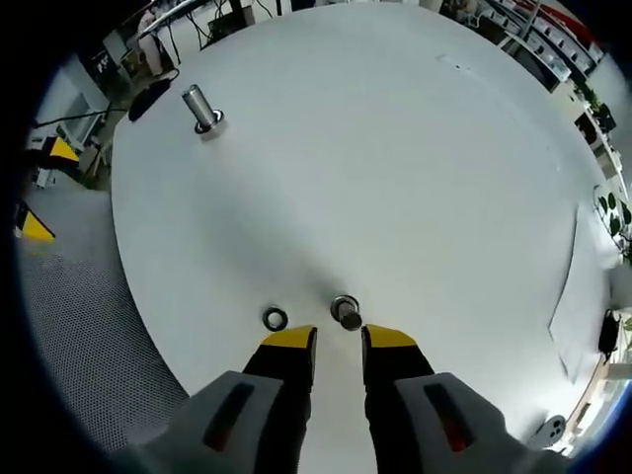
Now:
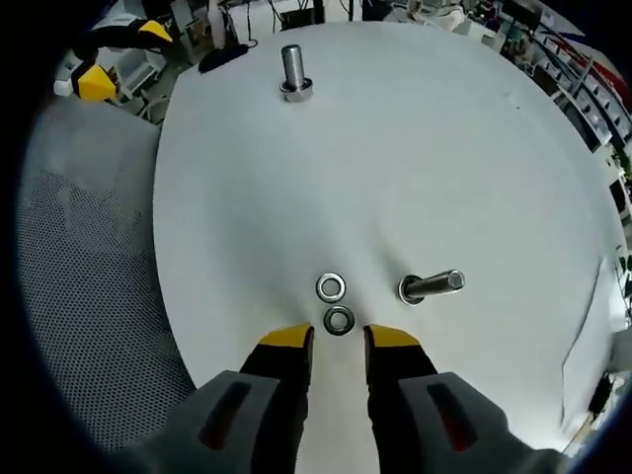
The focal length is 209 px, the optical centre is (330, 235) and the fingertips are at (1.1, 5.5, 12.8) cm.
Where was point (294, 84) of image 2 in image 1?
[207, 122]
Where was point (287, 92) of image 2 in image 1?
[202, 132]
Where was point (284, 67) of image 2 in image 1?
[191, 110]
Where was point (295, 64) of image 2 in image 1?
[200, 104]
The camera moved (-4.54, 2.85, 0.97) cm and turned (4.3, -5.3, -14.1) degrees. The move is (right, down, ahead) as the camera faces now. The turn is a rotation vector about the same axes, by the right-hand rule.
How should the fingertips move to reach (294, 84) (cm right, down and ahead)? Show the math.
Match in image 1: (207, 122)
Lens distortion: noticeable, but triangulation still works here
Without the rotation = (207, 122) rotated by (-4.3, 5.3, 14.1) degrees = (262, 124)
Shift in y = 124 - 84 = 40 px
Pixels from centre = 124 - 235 = -111 px
Depth = (focal length × move down - pixels from centre × move ahead) / shift = (209 × 2.85 - (-111) × 0.97) / 40 = (595.65 - (-107.67)) / 40 = 703.32 / 40 = 17.6 cm
Right of the camera ≈ -3.8 cm
Down from the camera ≈ -15.9 cm
From the fingertips = (right, down, depth) - fingertips = (-3.8, -15.9, 17.6) - (1.1, 5.5, 12.8) = (-4.9, -21.4, 4.8) cm
Would closing now pinch that exact spot? no
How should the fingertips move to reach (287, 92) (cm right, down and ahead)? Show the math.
Match in image 1: (202, 132)
Lens distortion: noticeable, but triangulation still works here
Without the rotation = (202, 132) rotated by (-4.3, 5.3, 14.1) degrees = (255, 131)
Shift in y = 131 - 92 = 39 px
Pixels from centre = 131 - 235 = -104 px
Depth = (focal length × move down - pixels from centre × move ahead) / shift = (209 × 2.85 - (-104) × 0.97) / 39 = (595.65 - (-100.88)) / 39 = 696.53 / 39 = 17.9 cm
Right of the camera ≈ -4.5 cm
Down from the camera ≈ -15.0 cm
From the fingertips = (right, down, depth) - fingertips = (-4.5, -15.0, 17.9) - (1.1, 5.5, 12.8) = (-5.6, -20.5, 5.1) cm
Would closing now pinch that exact spot? no
